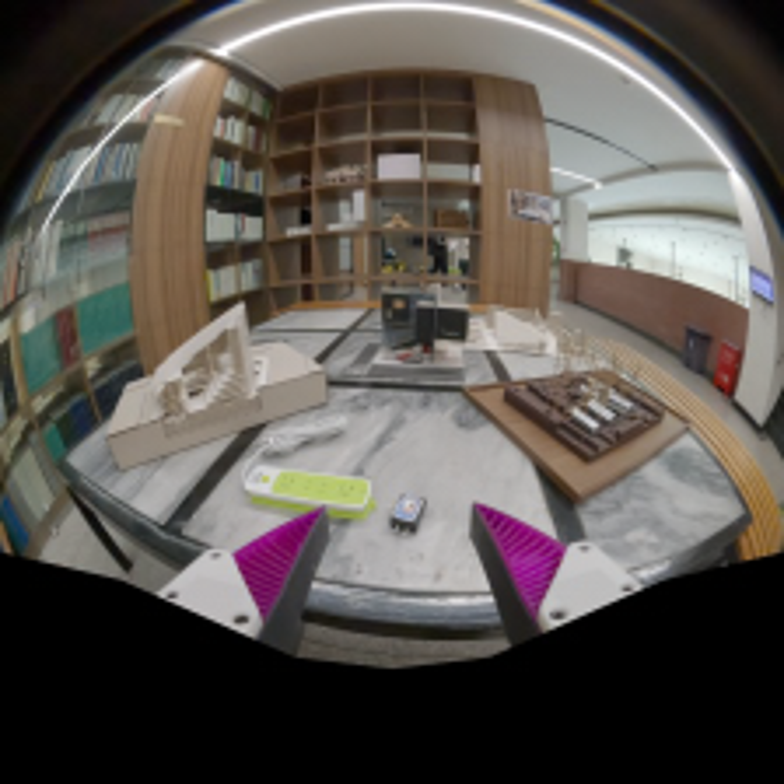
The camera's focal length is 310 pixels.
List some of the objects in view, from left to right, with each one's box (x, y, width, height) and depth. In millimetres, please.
white architectural model: [108, 304, 218, 165], 597 mm
green white power strip: [245, 466, 129, 52], 432 mm
small black electronic device: [388, 494, 39, 38], 397 mm
small black electronic device: [416, 301, 22, 49], 884 mm
small black electronic device: [434, 304, 35, 39], 887 mm
brown wooden board: [466, 382, 224, 122], 457 mm
white architectural model: [466, 304, 90, 53], 1282 mm
dark brown architectural model: [504, 371, 161, 91], 580 mm

